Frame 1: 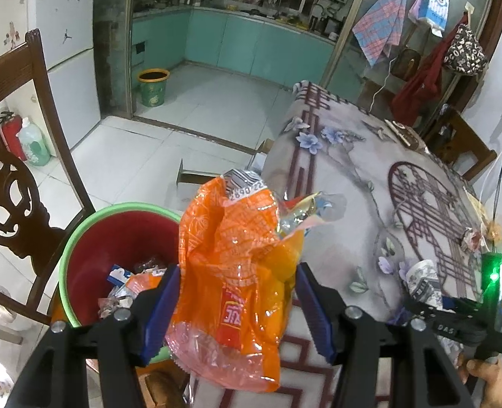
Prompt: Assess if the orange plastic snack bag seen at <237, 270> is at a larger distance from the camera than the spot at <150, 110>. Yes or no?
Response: no

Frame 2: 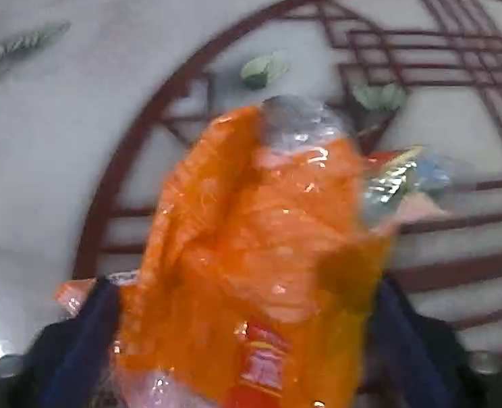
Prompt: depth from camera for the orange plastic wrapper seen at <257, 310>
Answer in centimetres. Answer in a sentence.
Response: The z-distance from the camera to the orange plastic wrapper seen at <257, 310> is 9.5 cm.

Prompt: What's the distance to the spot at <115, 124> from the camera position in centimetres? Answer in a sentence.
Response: Measured from the camera, the spot at <115, 124> is 18.9 cm away.

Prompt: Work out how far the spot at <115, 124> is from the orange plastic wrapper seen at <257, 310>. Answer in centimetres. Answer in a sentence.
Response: From the spot at <115, 124> to the orange plastic wrapper seen at <257, 310> it is 13.1 cm.

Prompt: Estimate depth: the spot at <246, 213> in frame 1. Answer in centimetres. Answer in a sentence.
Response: From the lens, the spot at <246, 213> in frame 1 is about 10.5 cm away.

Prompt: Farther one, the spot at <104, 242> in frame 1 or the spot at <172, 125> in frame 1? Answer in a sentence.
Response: Between the spot at <104, 242> in frame 1 and the spot at <172, 125> in frame 1, the more distant from the lens is the spot at <172, 125> in frame 1.

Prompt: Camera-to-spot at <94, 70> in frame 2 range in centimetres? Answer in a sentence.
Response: Along the camera's viewing axis, the spot at <94, 70> in frame 2 is 21.1 cm out.

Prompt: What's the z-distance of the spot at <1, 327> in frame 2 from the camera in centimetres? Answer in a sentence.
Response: The distance from the camera to the spot at <1, 327> in frame 2 comes out to 13.8 cm.

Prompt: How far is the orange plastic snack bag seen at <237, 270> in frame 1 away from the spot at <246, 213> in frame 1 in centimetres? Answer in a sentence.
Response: Between the orange plastic snack bag seen at <237, 270> in frame 1 and the spot at <246, 213> in frame 1, the distance is 2.6 cm.

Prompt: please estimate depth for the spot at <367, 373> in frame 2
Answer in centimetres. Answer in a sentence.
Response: Measured from the camera, the spot at <367, 373> in frame 2 is 12.9 cm away.

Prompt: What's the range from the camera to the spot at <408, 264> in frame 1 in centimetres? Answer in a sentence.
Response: The spot at <408, 264> in frame 1 lies at roughly 31.9 cm from the camera.

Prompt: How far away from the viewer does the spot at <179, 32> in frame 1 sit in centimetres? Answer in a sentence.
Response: From where the picture was taken, the spot at <179, 32> in frame 1 is about 194.3 cm away.

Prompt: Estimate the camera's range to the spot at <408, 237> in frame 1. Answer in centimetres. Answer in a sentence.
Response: The range from the camera to the spot at <408, 237> in frame 1 is 36.0 cm.

